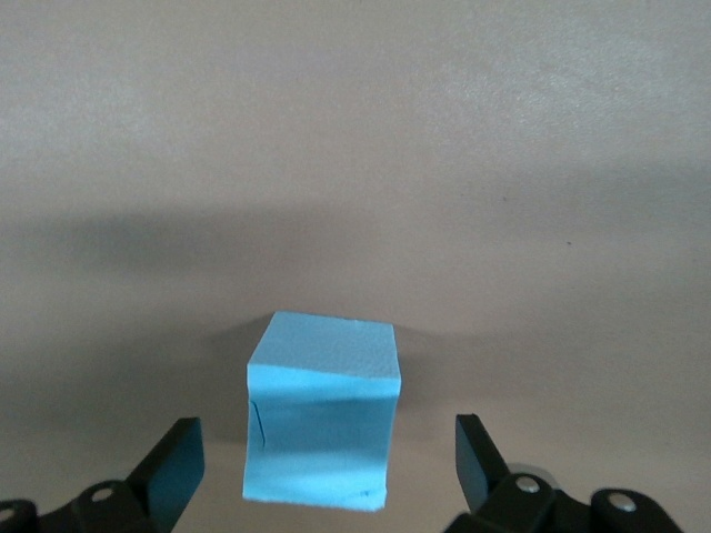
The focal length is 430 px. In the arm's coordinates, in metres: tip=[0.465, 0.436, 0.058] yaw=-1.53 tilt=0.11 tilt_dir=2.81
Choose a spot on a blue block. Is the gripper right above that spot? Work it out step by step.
Blue block: at (322, 423)
Spot straight below the gripper: (330, 423)
Gap right in the image ≈ -0.003 m
Gap up in the image ≈ 0.000 m
Image right, in the arm's axes = (cos(yaw), sin(yaw)) = (cos(-1.53), sin(-1.53)) = (0.041, -0.999)
Image up, in the arm's axes = (-sin(yaw), cos(yaw)) = (0.999, 0.041)
Move = gap right × image right + gap up × image up = -0.003 × (0.041, -0.999) + 0.000 × (0.999, 0.041) = (0.000, 0.003) m
Target = tip + move = (0.465, 0.436) + (0.000, 0.003) = (0.465, 0.439) m
Length of the move = √(0.000² + 0.003²) = 0.003 m
Lined up (within 0.02 m)? 0.003 < 0.02, so yes
